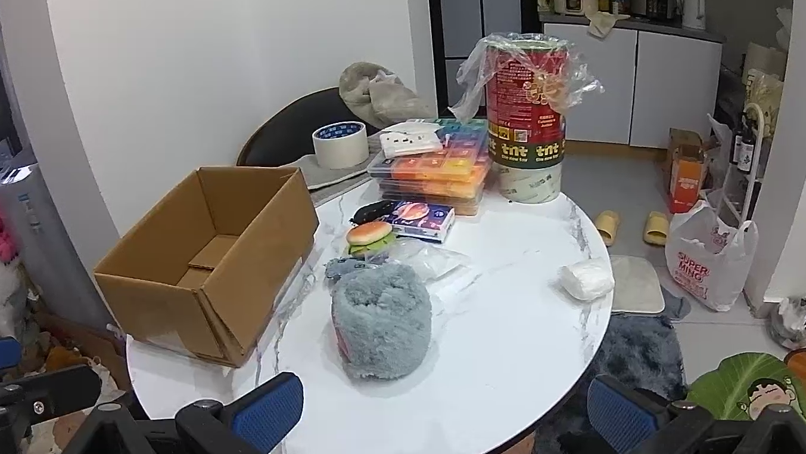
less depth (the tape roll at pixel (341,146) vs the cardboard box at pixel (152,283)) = The cardboard box
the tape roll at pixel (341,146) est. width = 8.2 cm
